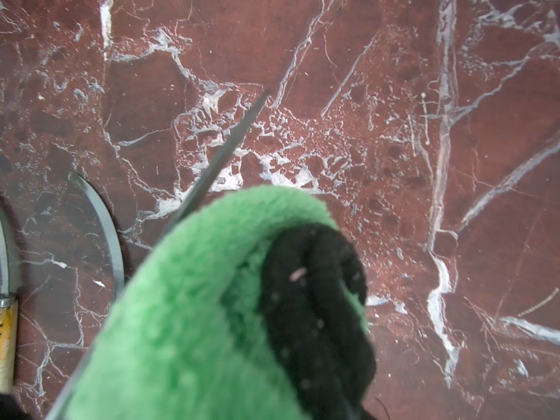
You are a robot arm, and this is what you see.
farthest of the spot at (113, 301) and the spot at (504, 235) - the spot at (113, 301)
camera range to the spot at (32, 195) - 28.1 centimeters
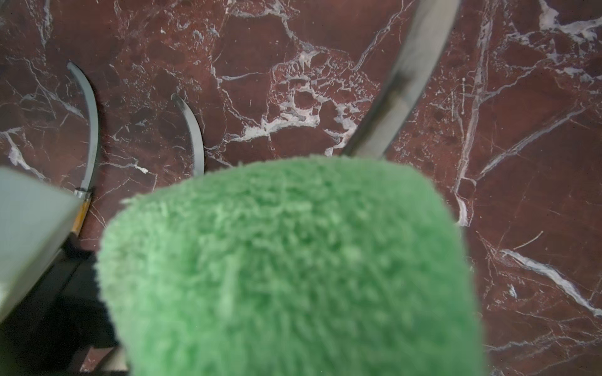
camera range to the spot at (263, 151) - 26.2 centimeters
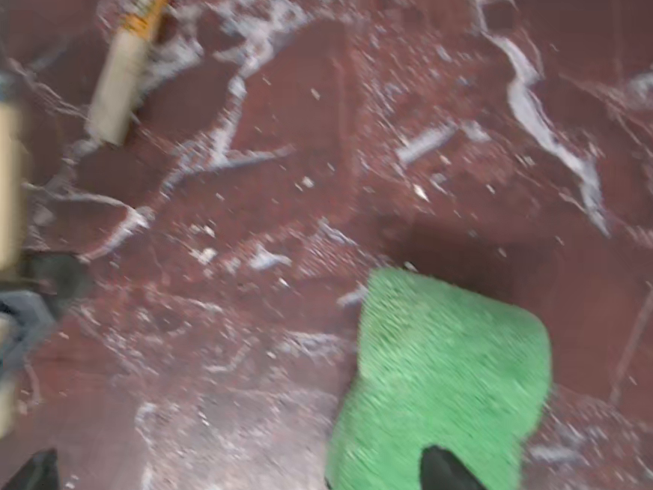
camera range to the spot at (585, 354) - 30.5 centimeters
